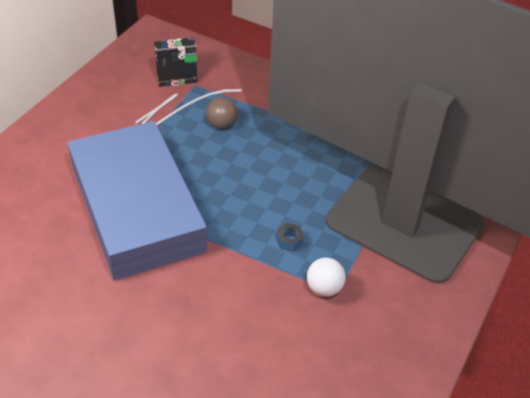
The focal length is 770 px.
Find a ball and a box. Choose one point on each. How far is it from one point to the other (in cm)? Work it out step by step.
Ball: pixel (221, 113), depth ≈ 135.5 cm
Box: pixel (175, 61), depth ≈ 143.8 cm
Difference in the image plane ≈ 13.8 cm
Depth difference = 143.8 - 135.5 = 8.3 cm
Straight-line distance = √(difference in the image plane² + depth difference²) = √(13.8² + 8.3²) = 16.1 cm
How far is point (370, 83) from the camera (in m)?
1.113
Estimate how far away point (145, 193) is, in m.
1.197
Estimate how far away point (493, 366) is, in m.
2.165
